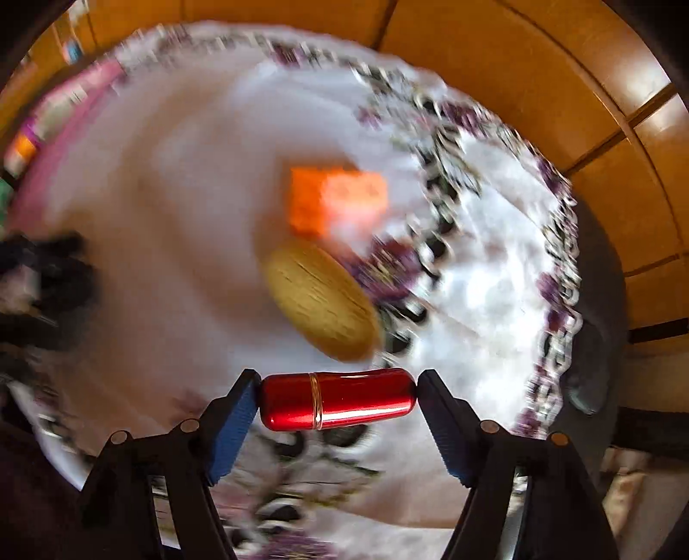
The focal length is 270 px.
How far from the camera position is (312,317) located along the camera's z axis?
0.136m

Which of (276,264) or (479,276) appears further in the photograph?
(479,276)

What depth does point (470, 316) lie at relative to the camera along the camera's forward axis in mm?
180

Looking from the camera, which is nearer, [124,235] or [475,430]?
[475,430]

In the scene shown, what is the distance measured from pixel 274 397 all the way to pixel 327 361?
0.064 metres

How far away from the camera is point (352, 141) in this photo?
0.194 meters

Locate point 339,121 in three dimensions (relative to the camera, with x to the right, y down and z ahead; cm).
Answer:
(0.0, -15.9, 19.6)

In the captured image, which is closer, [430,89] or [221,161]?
[221,161]

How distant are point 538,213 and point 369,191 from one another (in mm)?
217

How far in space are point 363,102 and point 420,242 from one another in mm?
158

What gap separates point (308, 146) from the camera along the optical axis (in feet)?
0.608

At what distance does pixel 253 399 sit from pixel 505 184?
0.295 meters

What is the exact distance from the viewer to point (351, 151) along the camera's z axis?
19.2 cm

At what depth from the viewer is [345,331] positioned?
137mm

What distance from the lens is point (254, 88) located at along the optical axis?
0.617 ft

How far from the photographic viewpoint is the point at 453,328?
0.575 ft

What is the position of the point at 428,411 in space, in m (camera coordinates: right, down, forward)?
(0.037, 0.046, 0.099)
